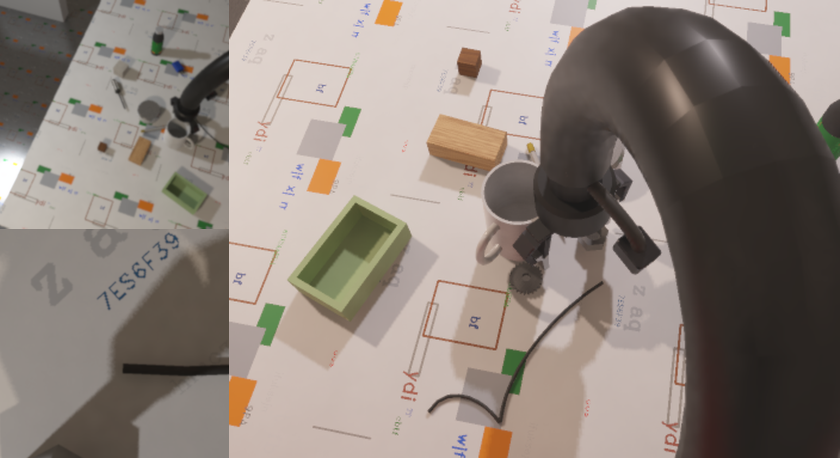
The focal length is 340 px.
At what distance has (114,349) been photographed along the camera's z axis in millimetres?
135

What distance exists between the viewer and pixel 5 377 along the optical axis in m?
0.138

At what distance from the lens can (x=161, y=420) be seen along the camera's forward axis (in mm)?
138

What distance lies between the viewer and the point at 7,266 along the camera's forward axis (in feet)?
0.437

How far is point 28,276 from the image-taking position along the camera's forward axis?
133 mm

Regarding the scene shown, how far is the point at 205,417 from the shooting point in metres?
0.137

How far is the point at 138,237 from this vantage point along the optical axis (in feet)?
0.427

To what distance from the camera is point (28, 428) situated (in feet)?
0.461

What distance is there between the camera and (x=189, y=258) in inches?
5.13
